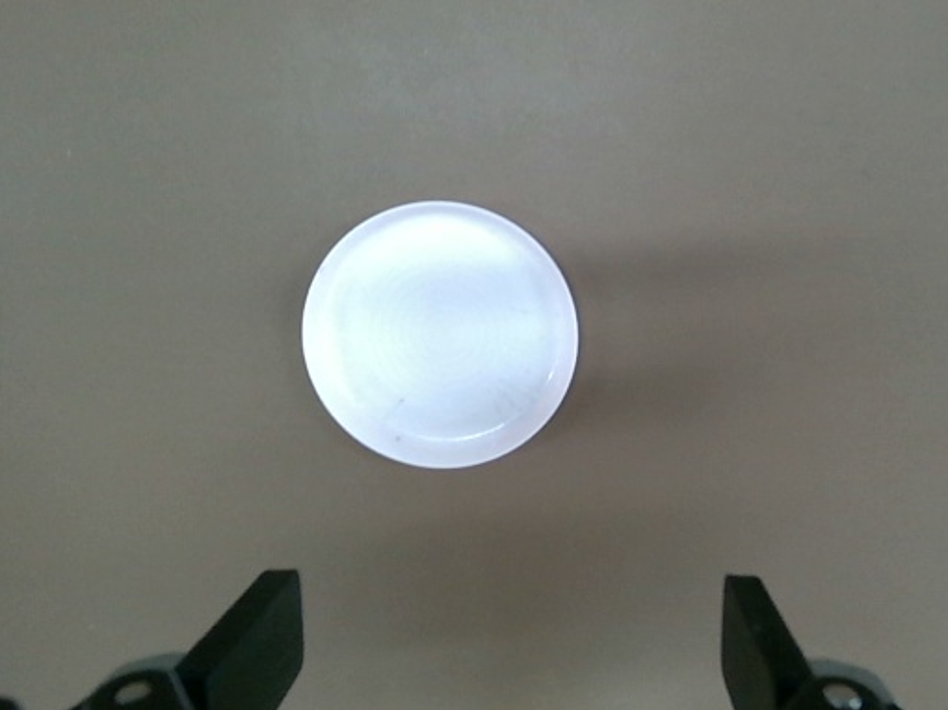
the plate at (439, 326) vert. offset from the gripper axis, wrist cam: 2.3 cm up
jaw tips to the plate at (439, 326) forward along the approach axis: 34.3 cm
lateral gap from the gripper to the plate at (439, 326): 7.4 cm left
